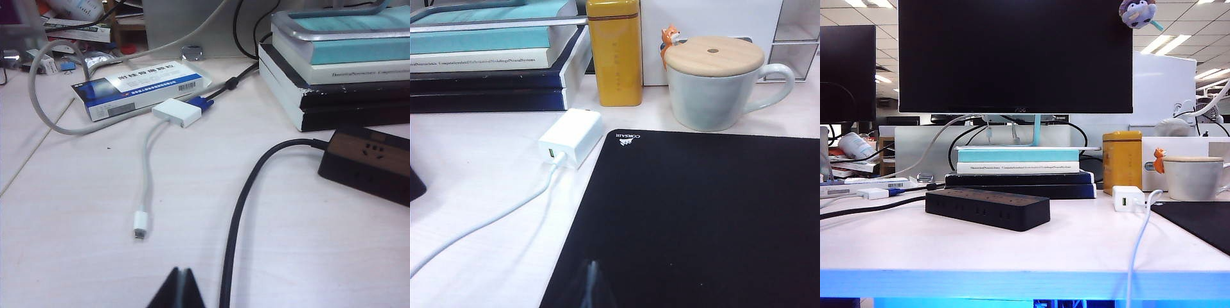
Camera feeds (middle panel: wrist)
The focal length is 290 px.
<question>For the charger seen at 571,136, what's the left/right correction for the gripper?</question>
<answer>For the charger seen at 571,136: 4.5 cm left.</answer>
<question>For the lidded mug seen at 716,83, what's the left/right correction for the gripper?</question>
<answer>For the lidded mug seen at 716,83: 10.1 cm right.</answer>
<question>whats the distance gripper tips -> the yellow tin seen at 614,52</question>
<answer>My estimate: 30.8 cm.</answer>
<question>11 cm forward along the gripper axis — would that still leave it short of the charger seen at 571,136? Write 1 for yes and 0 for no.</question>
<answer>1</answer>
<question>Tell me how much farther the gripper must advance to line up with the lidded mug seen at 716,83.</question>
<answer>Close to 22.6 cm.</answer>
